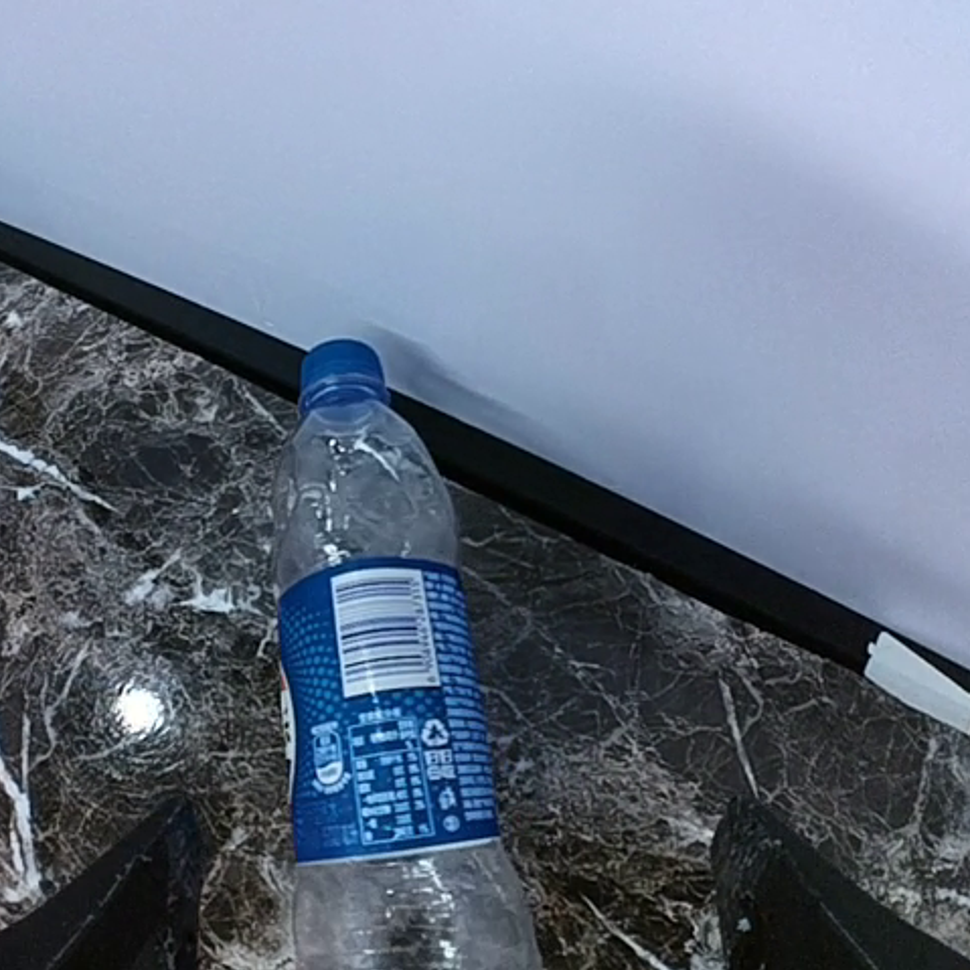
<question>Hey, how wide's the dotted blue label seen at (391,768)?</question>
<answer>around 0.051 m</answer>
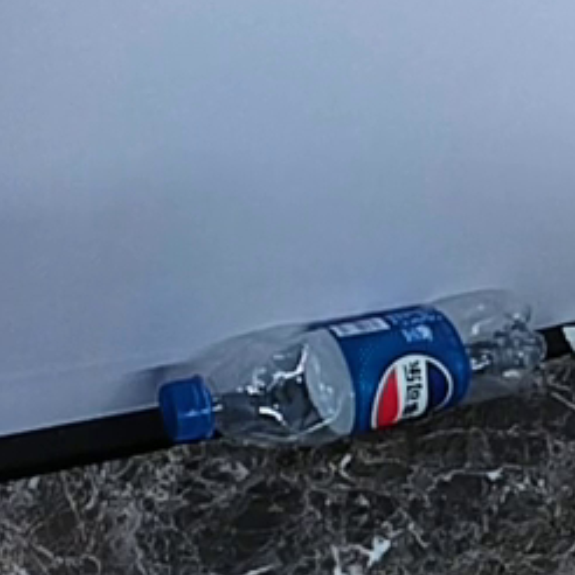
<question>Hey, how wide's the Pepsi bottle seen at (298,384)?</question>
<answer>around 0.062 m</answer>
